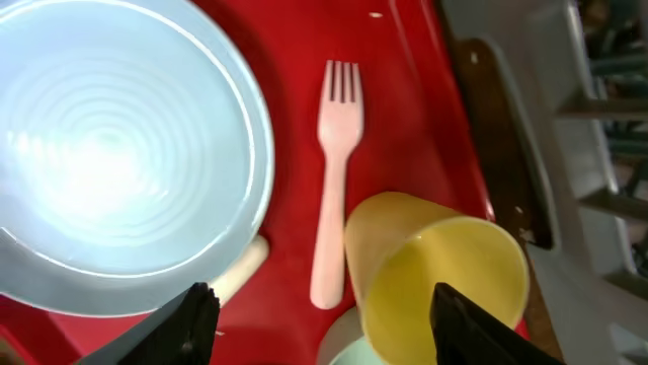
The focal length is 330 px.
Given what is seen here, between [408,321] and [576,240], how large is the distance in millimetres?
113

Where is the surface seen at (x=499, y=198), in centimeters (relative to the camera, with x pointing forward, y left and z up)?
(22.7, -12.2, -1.0)

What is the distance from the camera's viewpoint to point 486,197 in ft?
0.682

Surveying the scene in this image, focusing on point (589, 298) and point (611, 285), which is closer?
point (611, 285)

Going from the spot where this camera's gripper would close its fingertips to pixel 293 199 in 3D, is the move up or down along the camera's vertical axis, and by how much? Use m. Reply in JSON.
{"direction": "up", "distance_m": 0.024}

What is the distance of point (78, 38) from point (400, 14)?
0.172 m

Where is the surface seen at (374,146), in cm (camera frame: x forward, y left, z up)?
(20.4, -3.1, 2.3)

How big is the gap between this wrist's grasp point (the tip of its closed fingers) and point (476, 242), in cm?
9.7

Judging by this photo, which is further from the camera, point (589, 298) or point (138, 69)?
point (589, 298)

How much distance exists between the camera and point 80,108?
0.176 m

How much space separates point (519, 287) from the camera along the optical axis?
0.468 feet

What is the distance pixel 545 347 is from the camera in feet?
0.894

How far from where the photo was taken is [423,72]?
0.636ft

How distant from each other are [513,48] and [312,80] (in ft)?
0.346

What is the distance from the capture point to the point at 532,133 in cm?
18.0

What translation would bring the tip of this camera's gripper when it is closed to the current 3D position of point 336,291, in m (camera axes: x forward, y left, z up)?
(0.125, -0.009, -0.038)

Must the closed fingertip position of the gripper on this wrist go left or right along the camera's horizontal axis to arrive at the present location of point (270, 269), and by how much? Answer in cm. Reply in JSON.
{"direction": "left", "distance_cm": 3.4}

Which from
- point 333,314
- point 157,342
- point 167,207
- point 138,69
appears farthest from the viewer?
point 333,314

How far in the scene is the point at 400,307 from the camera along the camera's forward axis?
0.178m

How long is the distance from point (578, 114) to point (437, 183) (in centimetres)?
8.4

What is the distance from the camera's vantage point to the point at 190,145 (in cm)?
18.8

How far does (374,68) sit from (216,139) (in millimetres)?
101

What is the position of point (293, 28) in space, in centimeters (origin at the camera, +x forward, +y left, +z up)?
(18.2, 1.8, 8.6)

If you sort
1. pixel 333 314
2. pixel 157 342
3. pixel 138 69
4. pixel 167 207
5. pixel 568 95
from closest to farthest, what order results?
pixel 157 342 → pixel 568 95 → pixel 138 69 → pixel 167 207 → pixel 333 314

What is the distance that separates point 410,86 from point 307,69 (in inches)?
2.48

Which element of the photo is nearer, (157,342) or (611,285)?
(157,342)

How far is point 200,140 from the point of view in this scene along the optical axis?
0.188m
